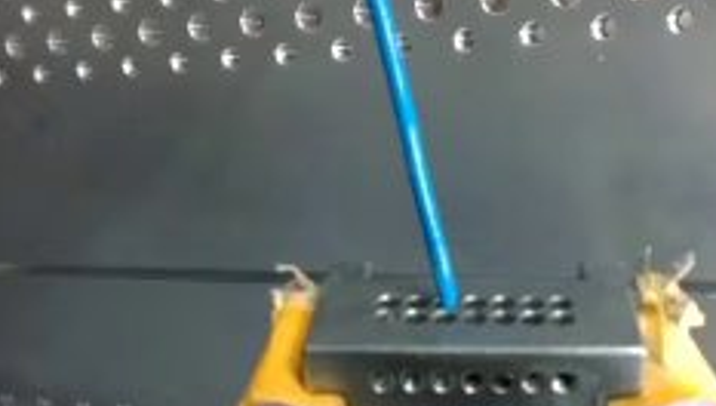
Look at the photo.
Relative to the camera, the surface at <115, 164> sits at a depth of 0.332 meters.
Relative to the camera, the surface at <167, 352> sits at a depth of 0.339 meters.
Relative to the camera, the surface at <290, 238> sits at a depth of 0.303 meters.
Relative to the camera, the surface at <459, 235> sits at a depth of 0.272 meters.
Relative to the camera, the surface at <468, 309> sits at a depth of 0.121 meters.
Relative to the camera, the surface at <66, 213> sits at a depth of 0.349 meters.
